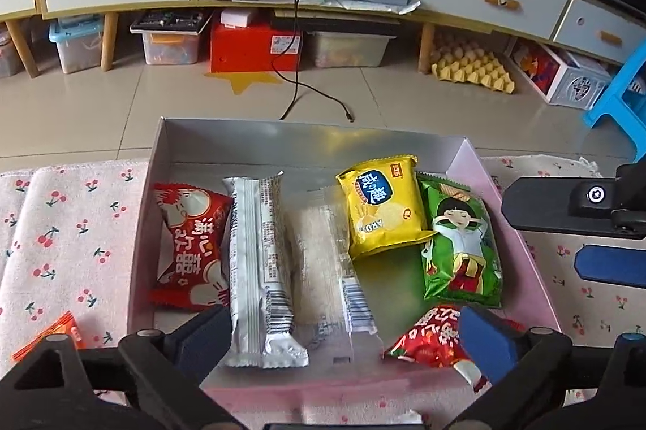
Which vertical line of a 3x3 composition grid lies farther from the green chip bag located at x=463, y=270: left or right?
left
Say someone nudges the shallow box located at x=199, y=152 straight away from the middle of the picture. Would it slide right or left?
left
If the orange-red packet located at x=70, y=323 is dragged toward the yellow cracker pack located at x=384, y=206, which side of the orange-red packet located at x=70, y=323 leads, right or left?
right
